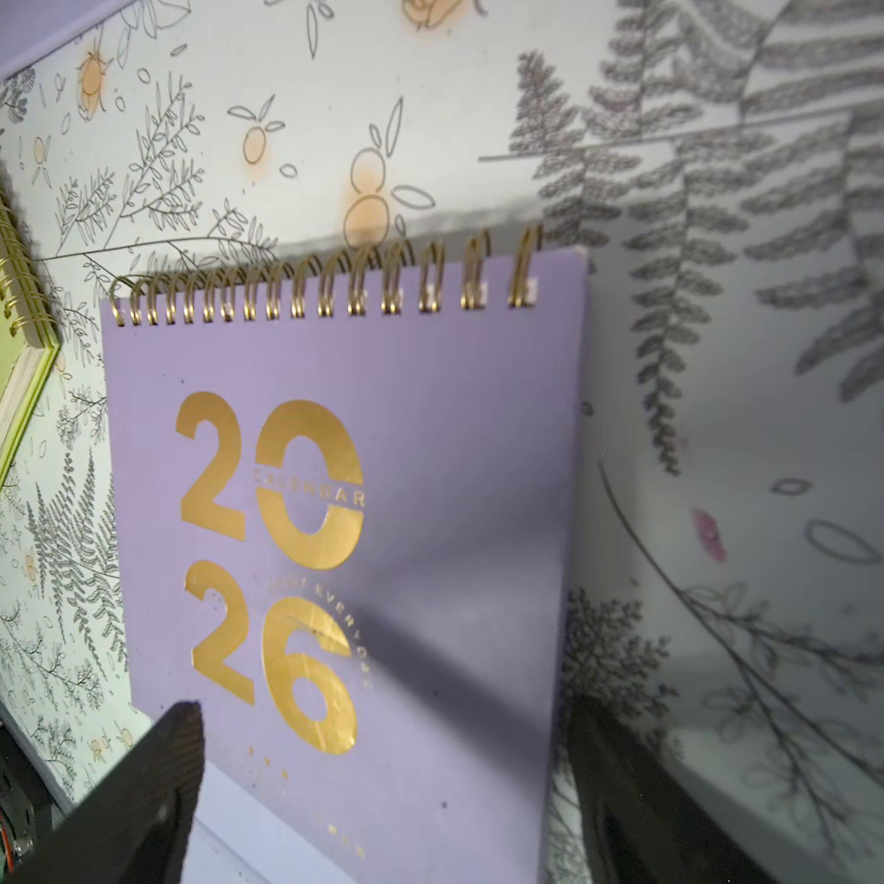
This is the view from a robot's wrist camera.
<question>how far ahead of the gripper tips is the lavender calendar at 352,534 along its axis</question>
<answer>2.8 centimeters.</answer>
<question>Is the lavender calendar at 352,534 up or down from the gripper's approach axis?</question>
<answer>Up.</answer>
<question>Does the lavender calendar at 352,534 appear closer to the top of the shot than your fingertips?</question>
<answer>Yes.</answer>
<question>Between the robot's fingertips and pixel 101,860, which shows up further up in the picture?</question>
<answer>The robot's fingertips.</answer>
